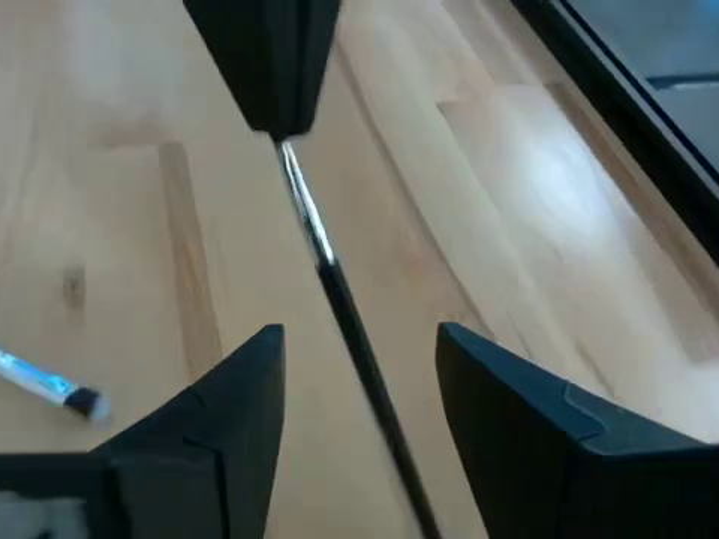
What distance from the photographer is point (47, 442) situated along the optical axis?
0.142m

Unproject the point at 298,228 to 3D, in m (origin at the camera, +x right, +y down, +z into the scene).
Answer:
(-0.026, -0.017, 0.202)

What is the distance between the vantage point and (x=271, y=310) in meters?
0.180

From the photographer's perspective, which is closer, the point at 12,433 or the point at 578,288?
the point at 12,433

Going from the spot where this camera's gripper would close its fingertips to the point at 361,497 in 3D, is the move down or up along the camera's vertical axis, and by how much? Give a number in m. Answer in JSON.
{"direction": "down", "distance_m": 0.054}

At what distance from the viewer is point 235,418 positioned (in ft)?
0.212

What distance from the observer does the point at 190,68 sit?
241mm

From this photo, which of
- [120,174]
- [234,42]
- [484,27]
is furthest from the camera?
[484,27]

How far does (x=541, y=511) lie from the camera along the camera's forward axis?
0.228 ft

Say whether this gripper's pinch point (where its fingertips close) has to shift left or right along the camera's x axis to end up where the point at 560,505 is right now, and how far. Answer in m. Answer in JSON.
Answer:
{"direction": "right", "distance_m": 0.024}

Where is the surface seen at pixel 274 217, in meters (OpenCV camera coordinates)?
(-0.036, -0.022, 0.203)

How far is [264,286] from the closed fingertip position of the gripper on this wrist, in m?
0.085

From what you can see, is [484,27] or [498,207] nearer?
[498,207]

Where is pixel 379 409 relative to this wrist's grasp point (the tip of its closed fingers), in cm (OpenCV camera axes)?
(0.4, 3.1, 6.0)

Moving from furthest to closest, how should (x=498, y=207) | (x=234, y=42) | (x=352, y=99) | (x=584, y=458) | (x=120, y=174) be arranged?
(x=352, y=99), (x=498, y=207), (x=120, y=174), (x=234, y=42), (x=584, y=458)

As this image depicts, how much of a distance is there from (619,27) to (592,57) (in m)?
0.091

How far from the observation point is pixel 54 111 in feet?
0.686

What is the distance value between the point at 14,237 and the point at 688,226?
0.299m

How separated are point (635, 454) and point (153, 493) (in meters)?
0.051

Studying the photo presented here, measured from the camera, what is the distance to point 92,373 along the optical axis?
0.155 meters

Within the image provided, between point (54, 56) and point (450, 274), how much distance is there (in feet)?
0.713

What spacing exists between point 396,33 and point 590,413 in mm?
273

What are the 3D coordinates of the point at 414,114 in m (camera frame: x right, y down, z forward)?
(0.028, -0.080, 0.254)

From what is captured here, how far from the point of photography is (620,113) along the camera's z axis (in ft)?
0.906

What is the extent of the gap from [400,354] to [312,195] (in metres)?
0.079

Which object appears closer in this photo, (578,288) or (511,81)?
(578,288)

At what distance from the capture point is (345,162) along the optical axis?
0.744 feet
